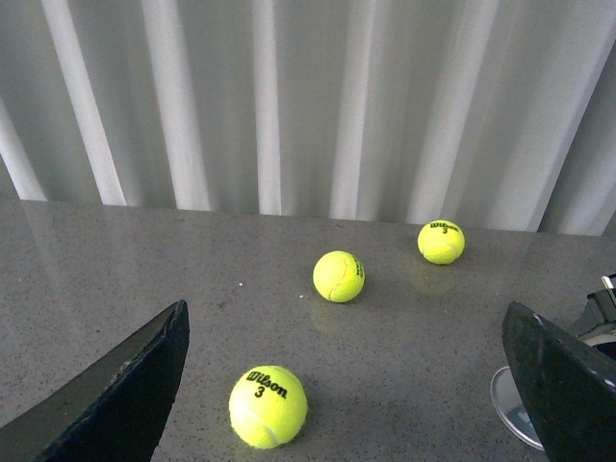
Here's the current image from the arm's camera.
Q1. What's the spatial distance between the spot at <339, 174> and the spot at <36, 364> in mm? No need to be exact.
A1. 502

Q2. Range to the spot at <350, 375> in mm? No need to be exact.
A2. 413

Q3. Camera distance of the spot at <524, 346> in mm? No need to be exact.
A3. 91

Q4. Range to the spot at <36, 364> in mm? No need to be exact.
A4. 403

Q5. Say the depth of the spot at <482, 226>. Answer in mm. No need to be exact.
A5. 728

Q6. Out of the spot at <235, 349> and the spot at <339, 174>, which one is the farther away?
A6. spot at <339, 174>

